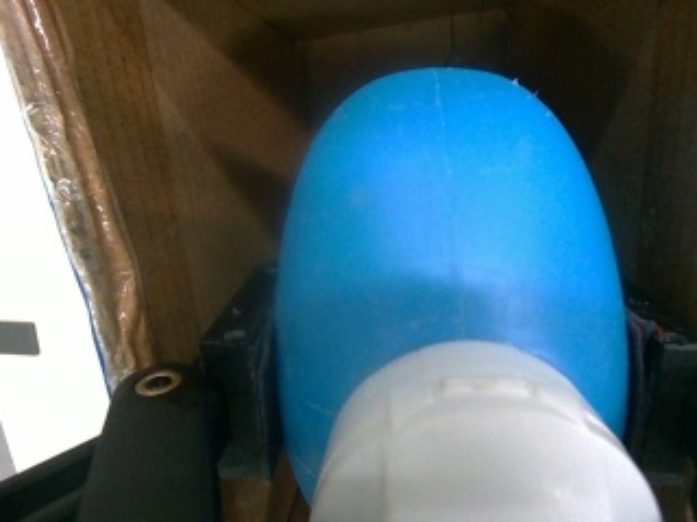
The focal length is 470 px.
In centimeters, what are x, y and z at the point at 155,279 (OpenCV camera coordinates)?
(-2.9, 0.3, 7.3)

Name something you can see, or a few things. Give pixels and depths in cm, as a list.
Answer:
- blue bottle (447,251): 6.5 cm

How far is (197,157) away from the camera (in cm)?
9.1

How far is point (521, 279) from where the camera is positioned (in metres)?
0.065

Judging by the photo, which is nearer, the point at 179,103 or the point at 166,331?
the point at 166,331

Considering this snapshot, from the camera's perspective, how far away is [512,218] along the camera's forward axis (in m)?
0.066

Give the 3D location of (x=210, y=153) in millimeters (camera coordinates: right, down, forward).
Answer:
(-27, -21, 97)

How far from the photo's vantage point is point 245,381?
0.238 ft

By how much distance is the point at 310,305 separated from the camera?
0.073 m

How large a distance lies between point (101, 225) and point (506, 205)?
6.1 centimetres

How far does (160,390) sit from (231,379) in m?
0.010

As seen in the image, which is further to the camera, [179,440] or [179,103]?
[179,103]

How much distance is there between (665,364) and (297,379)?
0.056 m

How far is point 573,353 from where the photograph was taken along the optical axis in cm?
6.8

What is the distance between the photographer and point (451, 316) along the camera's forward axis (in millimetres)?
65

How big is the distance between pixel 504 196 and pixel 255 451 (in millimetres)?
55

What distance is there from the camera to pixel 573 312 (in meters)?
0.068
